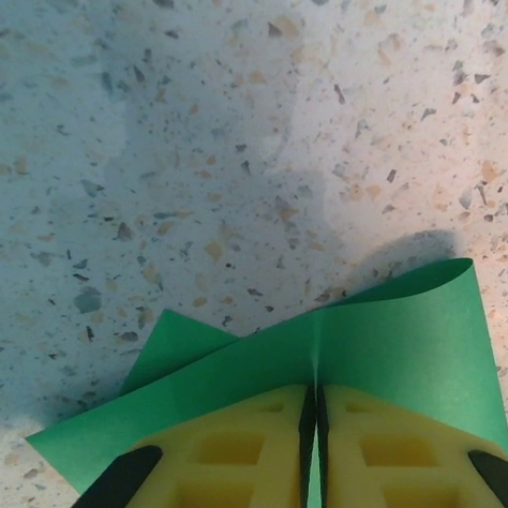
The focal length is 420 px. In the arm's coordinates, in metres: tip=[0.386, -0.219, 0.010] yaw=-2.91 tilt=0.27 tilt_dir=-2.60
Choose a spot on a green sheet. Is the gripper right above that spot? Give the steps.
Green sheet: at (407, 341)
Where the gripper would land: (314, 403)
Offset right in the picture ≈ 0.017 m
Offset up in the picture ≈ 0.017 m
Picture right, in the arm's axes = (cos(yaw), sin(yaw)) = (cos(-2.91), sin(-2.91)) = (-0.973, -0.230)
Picture up, in the arm's axes = (-sin(yaw), cos(yaw)) = (0.230, -0.973)
Move = offset right × picture right + offset up × picture up = 0.017 × (-0.973, -0.230) + 0.017 × (0.230, -0.973) = (-0.013, -0.020) m
Target = tip + move = (0.386, -0.219) + (-0.013, -0.020) = (0.373, -0.239) m
Length of the move = √((-0.013)² + (-0.020)²) = 0.024 m
Lined up (within 0.02 m)? 0.024 ≥ 0.02, so no
